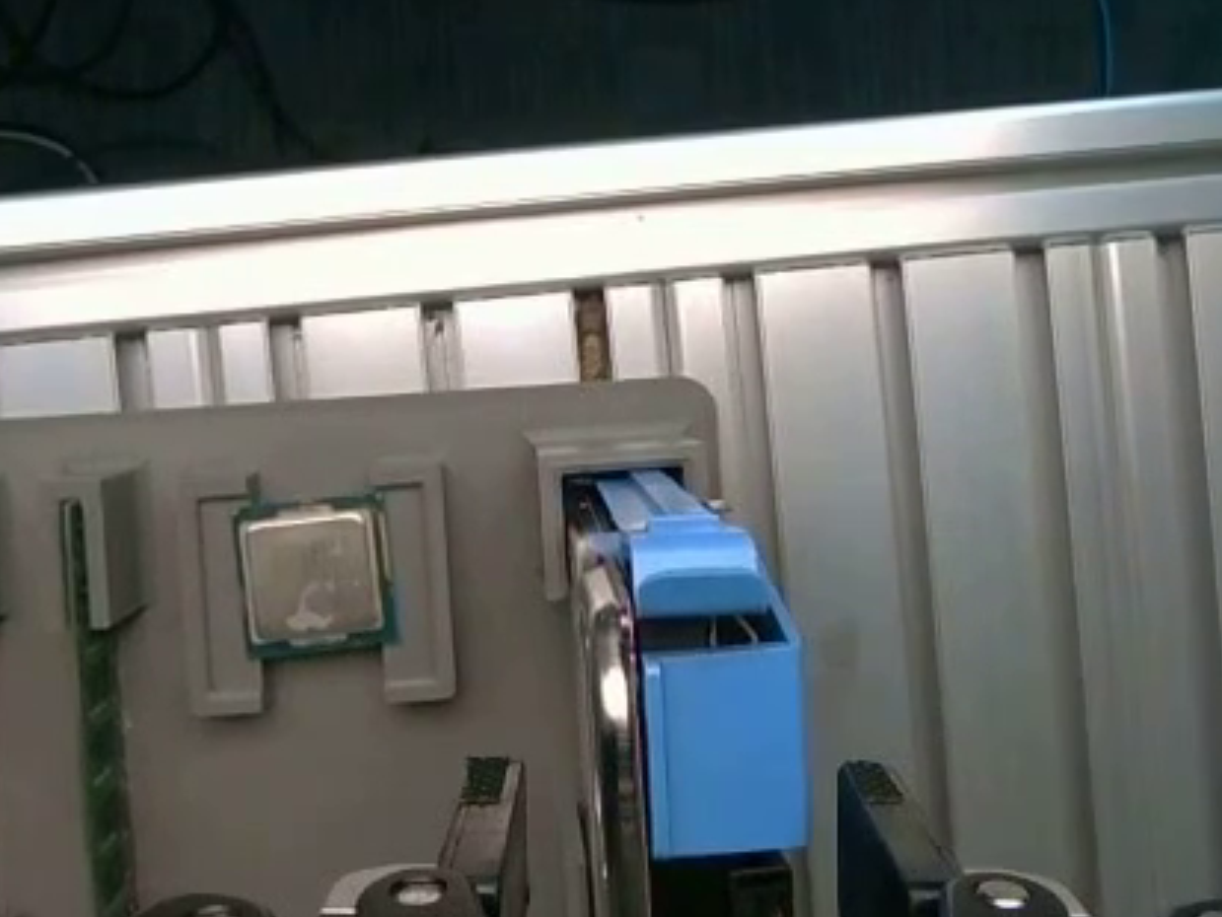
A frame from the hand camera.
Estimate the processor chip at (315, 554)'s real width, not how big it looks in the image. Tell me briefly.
The processor chip at (315, 554) is approximately 3.4 cm in width.

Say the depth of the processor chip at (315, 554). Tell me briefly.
The range from the camera to the processor chip at (315, 554) is 28.6 cm.

